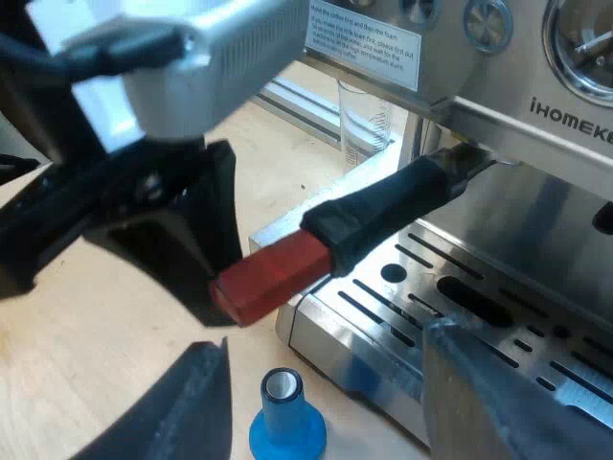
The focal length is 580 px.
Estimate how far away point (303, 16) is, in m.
0.18
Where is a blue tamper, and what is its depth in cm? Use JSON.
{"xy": [285, 422], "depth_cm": 34.3}
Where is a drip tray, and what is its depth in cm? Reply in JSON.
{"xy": [479, 316], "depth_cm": 38.5}
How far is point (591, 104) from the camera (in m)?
0.20
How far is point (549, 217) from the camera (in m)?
0.37
